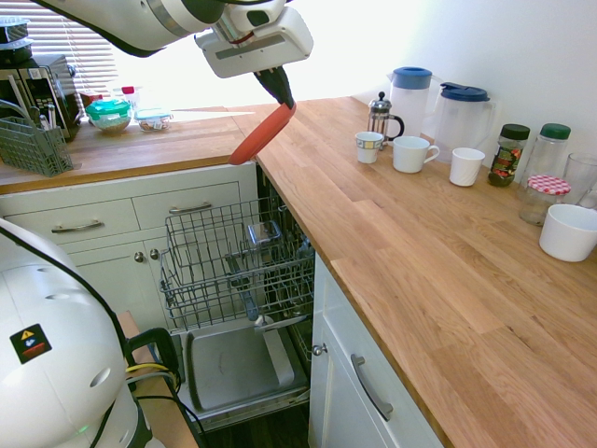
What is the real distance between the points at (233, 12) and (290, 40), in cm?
9.2
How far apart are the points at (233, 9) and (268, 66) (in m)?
0.113
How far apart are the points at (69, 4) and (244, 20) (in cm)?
22.6
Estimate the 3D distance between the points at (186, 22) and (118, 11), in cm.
9.2
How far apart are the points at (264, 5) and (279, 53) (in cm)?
7.9
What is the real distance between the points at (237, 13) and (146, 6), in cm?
13.3
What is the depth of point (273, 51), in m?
0.594
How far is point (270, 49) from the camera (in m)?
0.594
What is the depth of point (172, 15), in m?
0.453
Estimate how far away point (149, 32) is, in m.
0.483
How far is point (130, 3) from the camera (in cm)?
46.1
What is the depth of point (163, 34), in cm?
48.4
